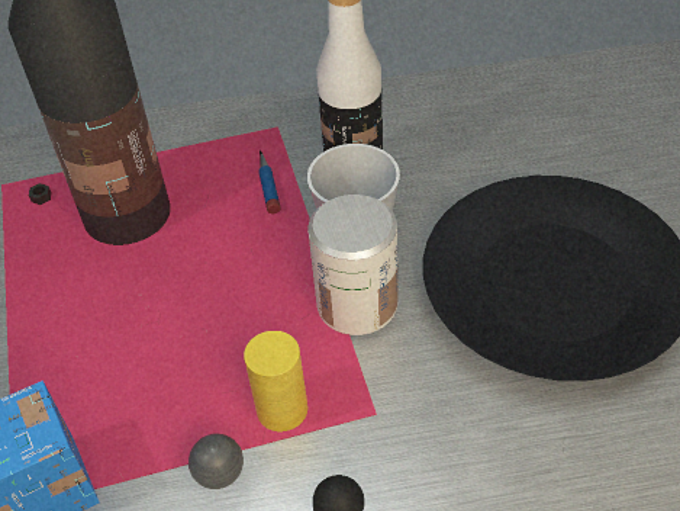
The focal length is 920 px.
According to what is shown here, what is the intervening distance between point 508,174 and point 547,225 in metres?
0.082

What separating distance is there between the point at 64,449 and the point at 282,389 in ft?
0.539

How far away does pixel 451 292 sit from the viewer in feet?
2.733

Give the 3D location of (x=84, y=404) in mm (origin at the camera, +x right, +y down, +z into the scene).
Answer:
(-217, 127, 790)

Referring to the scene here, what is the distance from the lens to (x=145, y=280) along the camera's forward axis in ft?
2.880

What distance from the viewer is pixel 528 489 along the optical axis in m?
0.715

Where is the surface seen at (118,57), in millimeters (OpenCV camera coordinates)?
(-185, -165, 777)

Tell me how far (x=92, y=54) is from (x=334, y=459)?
0.381 meters

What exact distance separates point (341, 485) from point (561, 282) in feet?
0.980

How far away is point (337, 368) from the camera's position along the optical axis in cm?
80.0

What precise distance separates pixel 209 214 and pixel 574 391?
0.398m

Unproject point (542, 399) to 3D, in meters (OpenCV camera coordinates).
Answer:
(0.171, 0.121, 0.769)

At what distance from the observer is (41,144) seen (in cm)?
101.8

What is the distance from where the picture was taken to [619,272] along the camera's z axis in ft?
2.790

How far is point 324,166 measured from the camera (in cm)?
86.3

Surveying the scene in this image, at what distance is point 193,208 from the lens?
0.939m

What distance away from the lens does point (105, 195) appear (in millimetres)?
859
